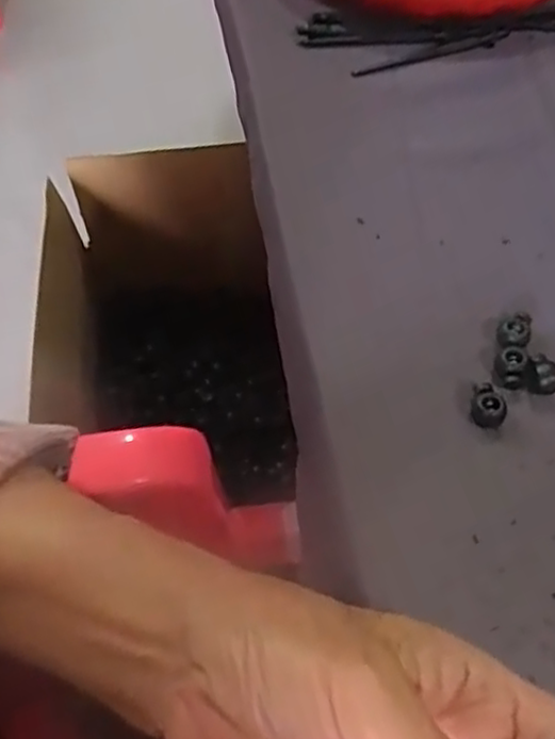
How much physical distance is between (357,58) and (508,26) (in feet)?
0.349

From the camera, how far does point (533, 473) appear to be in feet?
1.059

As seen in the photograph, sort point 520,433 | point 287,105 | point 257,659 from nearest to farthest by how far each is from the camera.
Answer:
point 257,659
point 520,433
point 287,105

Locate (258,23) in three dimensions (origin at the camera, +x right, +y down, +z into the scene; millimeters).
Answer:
(-13, -240, 507)

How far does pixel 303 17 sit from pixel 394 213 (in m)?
0.178

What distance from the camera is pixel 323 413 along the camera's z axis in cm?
36.9

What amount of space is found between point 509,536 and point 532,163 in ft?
0.734

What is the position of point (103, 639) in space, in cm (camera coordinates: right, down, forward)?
(-5.4, 8.5, 24.5)

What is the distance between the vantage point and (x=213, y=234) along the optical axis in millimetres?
801

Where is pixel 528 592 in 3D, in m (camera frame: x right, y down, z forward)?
(0.101, 0.089, 0.299)

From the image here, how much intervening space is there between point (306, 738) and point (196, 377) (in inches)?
25.29

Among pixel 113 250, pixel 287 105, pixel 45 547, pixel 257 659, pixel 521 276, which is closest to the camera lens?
pixel 257 659

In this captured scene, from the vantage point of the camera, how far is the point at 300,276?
1.312 feet

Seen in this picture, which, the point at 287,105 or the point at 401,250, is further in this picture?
the point at 287,105

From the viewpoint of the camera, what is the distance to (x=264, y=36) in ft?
1.610

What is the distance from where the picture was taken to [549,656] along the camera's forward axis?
28.8cm

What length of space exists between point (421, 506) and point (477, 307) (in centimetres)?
10.7

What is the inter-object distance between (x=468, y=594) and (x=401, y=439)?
75 millimetres

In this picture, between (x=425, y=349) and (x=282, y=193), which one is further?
(x=282, y=193)

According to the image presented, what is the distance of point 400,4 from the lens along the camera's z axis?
18.31 inches

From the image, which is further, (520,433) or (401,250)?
(401,250)

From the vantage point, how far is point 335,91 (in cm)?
44.9

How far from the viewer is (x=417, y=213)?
399 millimetres
